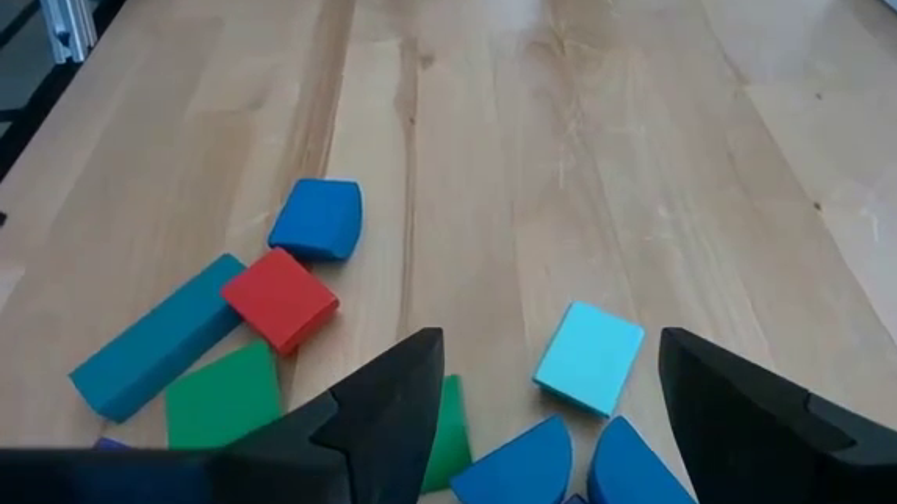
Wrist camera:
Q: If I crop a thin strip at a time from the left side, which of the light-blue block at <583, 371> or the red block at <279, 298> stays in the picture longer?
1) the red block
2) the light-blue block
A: 2
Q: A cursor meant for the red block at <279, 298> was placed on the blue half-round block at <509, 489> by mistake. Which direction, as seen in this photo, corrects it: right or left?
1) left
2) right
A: 1
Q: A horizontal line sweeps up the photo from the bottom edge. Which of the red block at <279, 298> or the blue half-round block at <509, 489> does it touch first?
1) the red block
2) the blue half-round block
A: 2
